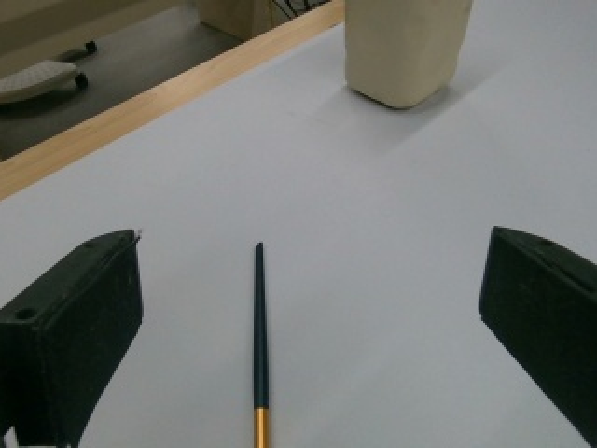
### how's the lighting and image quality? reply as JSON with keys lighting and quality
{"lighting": "dim and soft, with faint shadows", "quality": "a bit grainy and soft, but objects are clear enough to make out"}

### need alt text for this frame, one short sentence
Open black gripper over a slim dark and gold stick on a pale table.

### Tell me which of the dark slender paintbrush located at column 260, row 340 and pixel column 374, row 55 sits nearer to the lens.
The dark slender paintbrush located at column 260, row 340 is nearer.

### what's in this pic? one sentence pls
A thin dark stick with a gold section lies on a pale tabletop between two black gripper fingers, with a beige container behind it and a wood-edged side of the table at the upper left.

